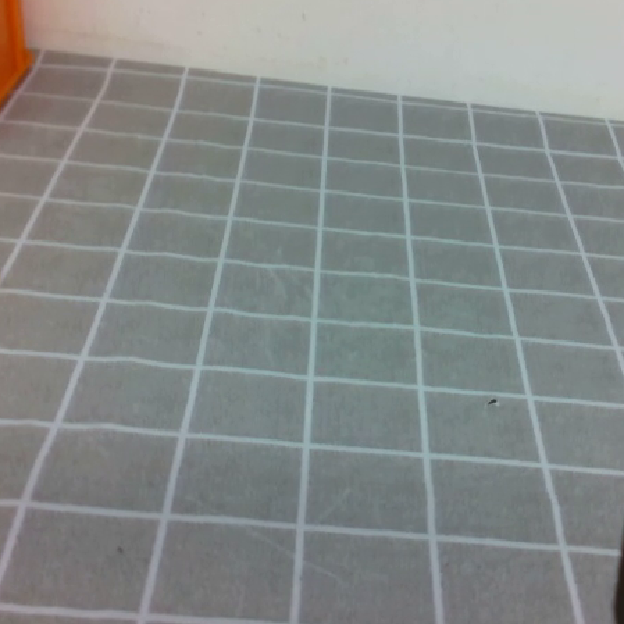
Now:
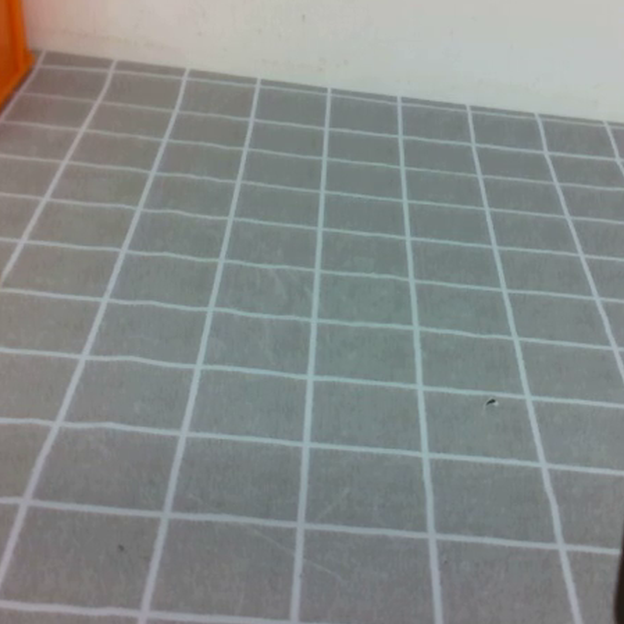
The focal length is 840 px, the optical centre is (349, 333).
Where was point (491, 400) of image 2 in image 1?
[492, 401]
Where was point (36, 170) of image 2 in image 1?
[35, 169]
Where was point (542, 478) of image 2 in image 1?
[544, 479]
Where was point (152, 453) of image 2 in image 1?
[151, 455]
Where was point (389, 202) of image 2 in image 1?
[390, 201]
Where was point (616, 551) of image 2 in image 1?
[617, 552]
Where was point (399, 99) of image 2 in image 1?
[400, 97]
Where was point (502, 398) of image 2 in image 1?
[503, 398]
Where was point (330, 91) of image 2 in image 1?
[330, 89]
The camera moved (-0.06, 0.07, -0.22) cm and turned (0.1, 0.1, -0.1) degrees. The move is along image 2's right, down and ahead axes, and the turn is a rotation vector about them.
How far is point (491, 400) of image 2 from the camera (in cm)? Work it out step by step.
Match in image 1: (492, 401)
Lens distortion: small
Without the rotation = (492, 401) rotated by (-0.1, -0.1, 0.1) degrees = (490, 403)
Disparity in y = 403 - 400 = 3 px, too small to triangulate
Estimated depth ≈ 40.2 cm
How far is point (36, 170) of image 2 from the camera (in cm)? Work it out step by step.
Match in image 1: (35, 169)
Lens distortion: small
Without the rotation = (35, 169) rotated by (-0.1, -0.1, 0.1) degrees = (34, 170)
Disparity in x = 34 - 36 = -2 px, too small to triangulate
Estimated depth ≈ 50.3 cm
